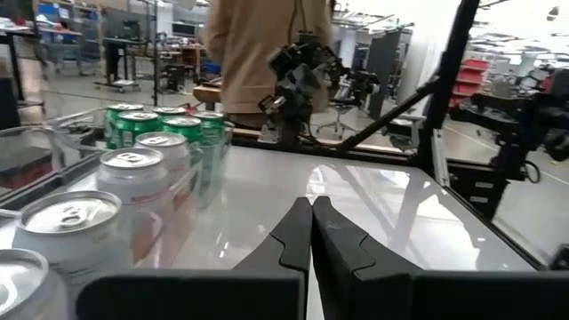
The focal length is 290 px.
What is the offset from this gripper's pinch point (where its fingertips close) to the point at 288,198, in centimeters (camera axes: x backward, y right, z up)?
(-40.9, -0.6, -4.6)

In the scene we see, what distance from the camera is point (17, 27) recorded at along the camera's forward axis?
141.95 inches

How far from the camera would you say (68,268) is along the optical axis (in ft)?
0.539

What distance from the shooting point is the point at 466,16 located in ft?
2.230

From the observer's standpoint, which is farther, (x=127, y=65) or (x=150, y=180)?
(x=127, y=65)

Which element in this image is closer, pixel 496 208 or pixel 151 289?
pixel 151 289

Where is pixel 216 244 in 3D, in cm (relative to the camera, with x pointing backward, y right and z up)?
(-37.4, -9.1, -10.6)

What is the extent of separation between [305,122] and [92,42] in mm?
5069

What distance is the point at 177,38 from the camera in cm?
438.9

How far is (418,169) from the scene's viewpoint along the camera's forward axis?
788mm

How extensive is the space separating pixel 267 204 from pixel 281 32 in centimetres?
49.4

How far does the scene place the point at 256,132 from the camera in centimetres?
86.5

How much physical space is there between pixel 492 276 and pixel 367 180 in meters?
0.644

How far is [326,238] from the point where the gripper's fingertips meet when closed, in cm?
3.3

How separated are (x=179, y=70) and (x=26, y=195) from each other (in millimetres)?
4616

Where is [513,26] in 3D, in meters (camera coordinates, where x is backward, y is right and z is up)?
(-3.555, 2.836, 1.703)

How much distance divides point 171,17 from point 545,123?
4.703m

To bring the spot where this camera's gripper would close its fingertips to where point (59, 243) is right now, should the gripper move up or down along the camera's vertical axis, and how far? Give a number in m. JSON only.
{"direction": "down", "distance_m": 0.027}

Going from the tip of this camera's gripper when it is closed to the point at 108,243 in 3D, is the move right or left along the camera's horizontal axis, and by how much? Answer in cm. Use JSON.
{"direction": "left", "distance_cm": 13.0}

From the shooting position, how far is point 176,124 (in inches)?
16.37

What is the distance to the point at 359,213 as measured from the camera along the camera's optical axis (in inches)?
19.71

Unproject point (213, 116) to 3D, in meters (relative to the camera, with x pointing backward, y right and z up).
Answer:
(-0.493, -0.124, 0.078)

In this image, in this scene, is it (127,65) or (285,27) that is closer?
(285,27)

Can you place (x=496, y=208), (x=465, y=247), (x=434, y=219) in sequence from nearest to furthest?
(x=465, y=247) < (x=434, y=219) < (x=496, y=208)

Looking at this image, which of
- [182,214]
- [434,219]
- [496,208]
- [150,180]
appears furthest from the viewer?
[496,208]

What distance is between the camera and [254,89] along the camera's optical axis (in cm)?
80.2

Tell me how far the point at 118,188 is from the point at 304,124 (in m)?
0.554
